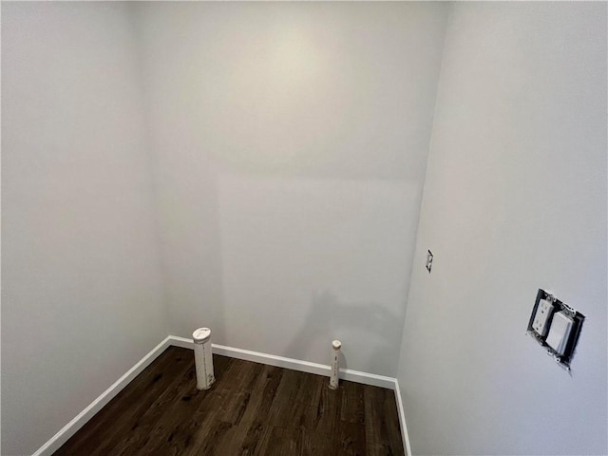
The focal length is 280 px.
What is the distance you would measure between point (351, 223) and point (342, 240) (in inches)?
4.9

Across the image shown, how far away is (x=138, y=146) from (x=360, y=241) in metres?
1.56

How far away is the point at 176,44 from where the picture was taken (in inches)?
65.9

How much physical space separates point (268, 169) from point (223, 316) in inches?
46.2

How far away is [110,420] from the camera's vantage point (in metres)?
1.65

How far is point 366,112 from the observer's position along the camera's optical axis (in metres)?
1.54

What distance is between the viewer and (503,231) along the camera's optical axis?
2.44 ft

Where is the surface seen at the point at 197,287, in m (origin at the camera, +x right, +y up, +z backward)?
(-0.81, -0.45, -2.10)

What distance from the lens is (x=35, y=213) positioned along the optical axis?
50.3 inches

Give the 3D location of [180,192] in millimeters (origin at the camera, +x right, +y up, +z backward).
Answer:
(-852, 247, -1927)

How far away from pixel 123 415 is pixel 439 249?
6.70ft

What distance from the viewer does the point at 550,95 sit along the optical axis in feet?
1.96

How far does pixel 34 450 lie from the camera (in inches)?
53.9

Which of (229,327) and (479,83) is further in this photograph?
(229,327)

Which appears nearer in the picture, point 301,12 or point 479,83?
point 479,83

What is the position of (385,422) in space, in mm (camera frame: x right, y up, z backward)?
(498, -1191, -1707)

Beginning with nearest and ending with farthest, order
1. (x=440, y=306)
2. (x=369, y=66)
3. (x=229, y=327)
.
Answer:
1. (x=440, y=306)
2. (x=369, y=66)
3. (x=229, y=327)

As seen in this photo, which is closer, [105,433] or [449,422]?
[449,422]

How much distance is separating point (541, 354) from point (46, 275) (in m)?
1.90

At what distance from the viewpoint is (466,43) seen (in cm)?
111

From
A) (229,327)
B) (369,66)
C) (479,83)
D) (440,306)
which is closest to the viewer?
(479,83)

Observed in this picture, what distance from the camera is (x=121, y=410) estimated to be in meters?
1.71

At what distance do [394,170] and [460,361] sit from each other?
101 cm
